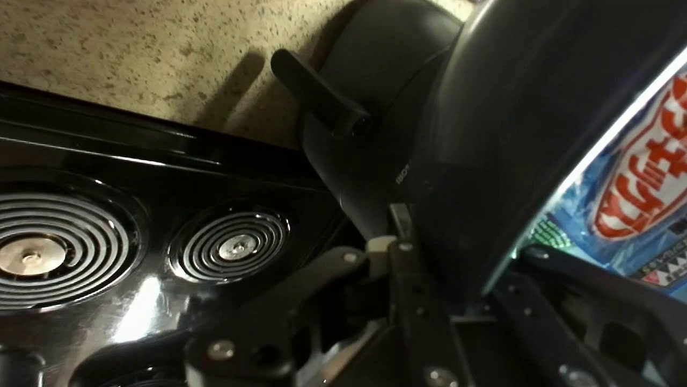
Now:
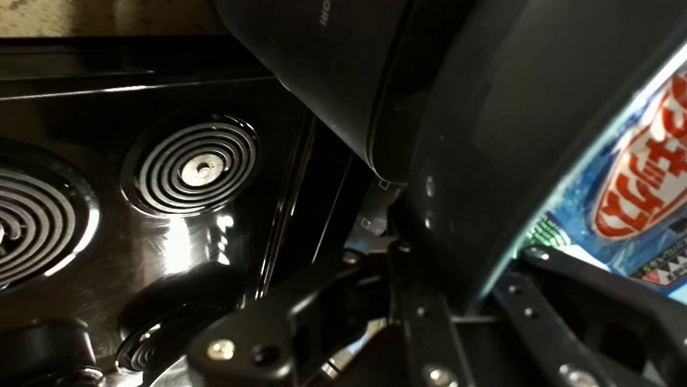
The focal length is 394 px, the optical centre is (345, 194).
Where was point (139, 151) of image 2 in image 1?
[197, 222]
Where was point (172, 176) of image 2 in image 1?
[212, 248]
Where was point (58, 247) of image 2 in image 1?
[96, 282]
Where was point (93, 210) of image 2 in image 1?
[138, 258]
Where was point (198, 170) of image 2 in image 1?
[234, 247]
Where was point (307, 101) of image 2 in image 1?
[359, 223]
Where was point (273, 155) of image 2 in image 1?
[293, 249]
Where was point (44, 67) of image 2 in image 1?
[168, 144]
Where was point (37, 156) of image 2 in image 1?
[128, 205]
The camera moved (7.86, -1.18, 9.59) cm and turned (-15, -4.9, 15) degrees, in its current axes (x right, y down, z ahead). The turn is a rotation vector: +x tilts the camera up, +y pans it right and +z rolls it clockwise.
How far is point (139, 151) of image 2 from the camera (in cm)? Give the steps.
In image 1: (197, 222)
Lens distortion: small
With the camera's turn undone = (197, 222) rotated by (15, 4.9, -15) degrees = (232, 152)
Disparity in x = 232 - 139 = 93 px
Pixels from centre = 232 - 345 = -113 px
Depth = (focal length * move right - pixels from centre * move ahead) / disparity = (394 * 7.86 - (-113) * 9.59) / 93 = (3096.84 - (-1083.67)) / 93 = 4180.51 / 93 = 45.0 cm
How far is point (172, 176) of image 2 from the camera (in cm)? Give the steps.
In image 1: (212, 248)
Lens distortion: small
With the camera's turn undone = (212, 248) rotated by (15, 4.9, -15) degrees = (254, 173)
Disparity in x = 254 - 172 = 82 px
Pixels from centre = 254 - 345 = -91 px
Depth = (focal length * move right - pixels from centre * move ahead) / disparity = (394 * 7.86 - (-91) * 9.59) / 82 = (3096.84 - (-872.69)) / 82 = 3969.53 / 82 = 48.4 cm
